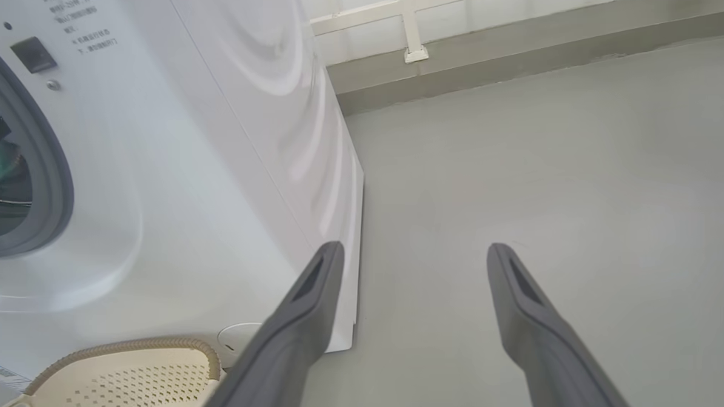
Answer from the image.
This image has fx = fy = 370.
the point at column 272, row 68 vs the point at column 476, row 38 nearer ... the point at column 272, row 68
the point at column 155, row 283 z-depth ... 16 inches
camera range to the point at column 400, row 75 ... 43 inches
